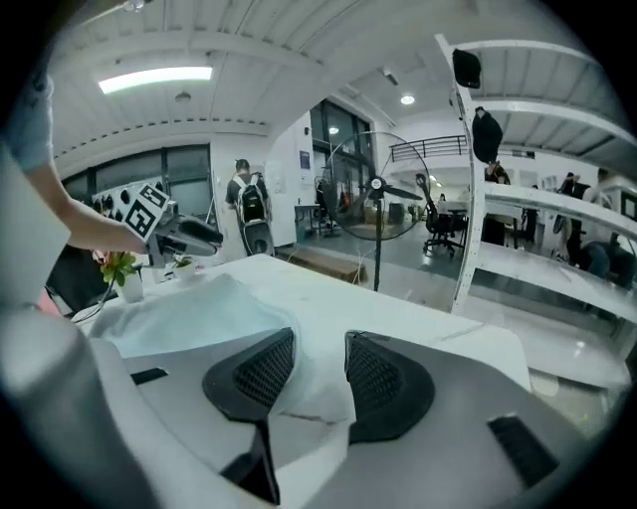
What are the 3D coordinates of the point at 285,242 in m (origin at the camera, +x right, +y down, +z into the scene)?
(-0.680, -0.301, 2.952)

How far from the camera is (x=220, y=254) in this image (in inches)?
90.30

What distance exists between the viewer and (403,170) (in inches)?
34.71

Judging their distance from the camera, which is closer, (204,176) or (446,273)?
(446,273)

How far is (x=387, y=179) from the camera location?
0.937 metres

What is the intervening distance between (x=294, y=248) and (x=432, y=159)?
6292mm

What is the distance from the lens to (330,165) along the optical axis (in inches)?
40.04

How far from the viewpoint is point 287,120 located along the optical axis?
2.194m

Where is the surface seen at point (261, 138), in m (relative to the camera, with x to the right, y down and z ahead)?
(-1.224, -2.509, 2.580)

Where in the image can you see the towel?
(188, 308)

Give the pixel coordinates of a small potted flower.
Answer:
(124, 273)

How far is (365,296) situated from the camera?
0.251 meters

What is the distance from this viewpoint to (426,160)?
4618mm

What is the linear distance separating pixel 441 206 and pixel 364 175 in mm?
1607

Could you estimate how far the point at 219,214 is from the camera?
215.5cm

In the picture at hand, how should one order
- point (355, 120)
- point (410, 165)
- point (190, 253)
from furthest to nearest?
point (355, 120) → point (410, 165) → point (190, 253)

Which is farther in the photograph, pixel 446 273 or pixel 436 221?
pixel 436 221

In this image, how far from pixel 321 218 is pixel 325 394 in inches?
154.81

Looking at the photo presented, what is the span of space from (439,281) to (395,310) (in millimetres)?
1463
